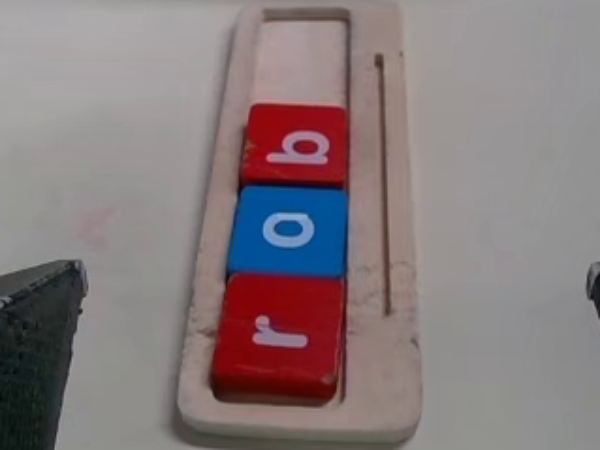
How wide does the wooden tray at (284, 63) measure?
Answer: 59 mm.
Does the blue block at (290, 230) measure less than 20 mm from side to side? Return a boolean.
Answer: False
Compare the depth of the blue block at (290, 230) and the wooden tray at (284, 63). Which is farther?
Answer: The wooden tray.
